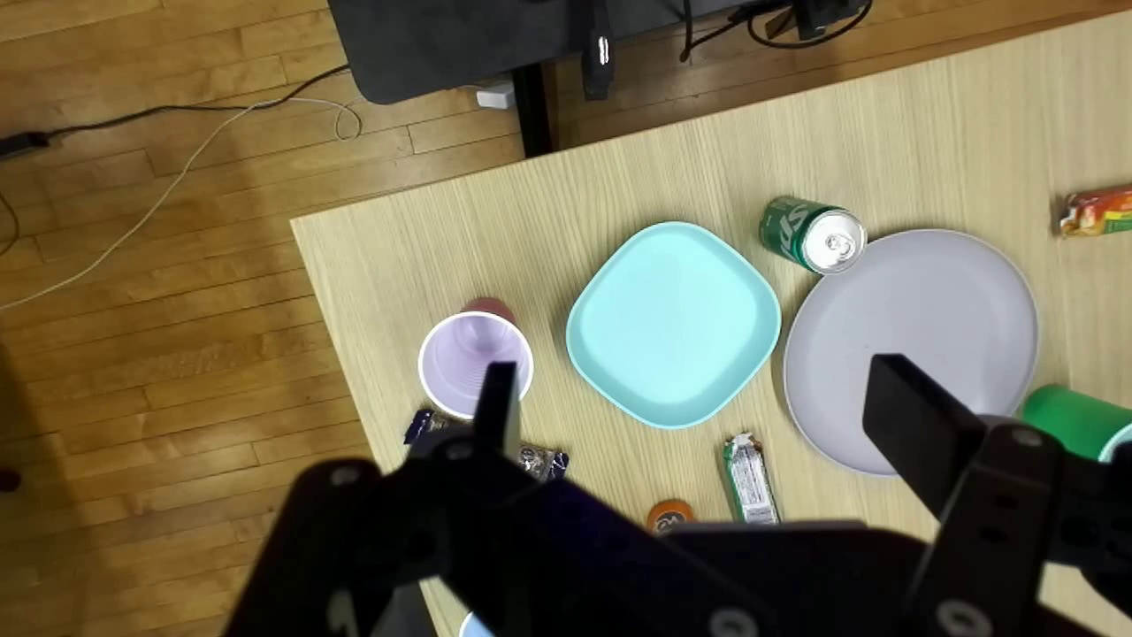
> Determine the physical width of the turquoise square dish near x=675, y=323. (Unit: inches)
Probably around 7.4 inches.
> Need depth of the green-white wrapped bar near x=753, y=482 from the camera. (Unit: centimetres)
Somewhere near 67.4 centimetres.
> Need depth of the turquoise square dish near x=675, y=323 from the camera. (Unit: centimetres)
Maybe 65.1 centimetres.
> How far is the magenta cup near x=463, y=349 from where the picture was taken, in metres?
Roughly 0.638 metres.
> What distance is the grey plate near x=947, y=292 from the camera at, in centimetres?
Approximately 65.1 centimetres.
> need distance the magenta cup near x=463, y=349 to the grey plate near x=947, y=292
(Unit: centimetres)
roughly 48.6 centimetres
